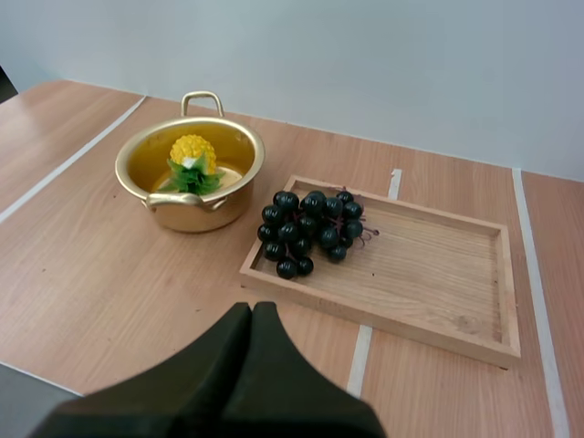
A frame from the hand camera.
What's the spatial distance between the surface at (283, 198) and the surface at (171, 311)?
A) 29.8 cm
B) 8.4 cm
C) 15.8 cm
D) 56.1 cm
C)
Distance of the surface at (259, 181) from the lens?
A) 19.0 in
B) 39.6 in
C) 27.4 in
A)
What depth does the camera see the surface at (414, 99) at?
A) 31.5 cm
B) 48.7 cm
B)
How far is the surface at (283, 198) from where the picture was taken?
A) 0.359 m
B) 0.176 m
A)
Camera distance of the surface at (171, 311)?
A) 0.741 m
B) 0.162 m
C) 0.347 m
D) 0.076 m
C)
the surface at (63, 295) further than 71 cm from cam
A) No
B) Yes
A)
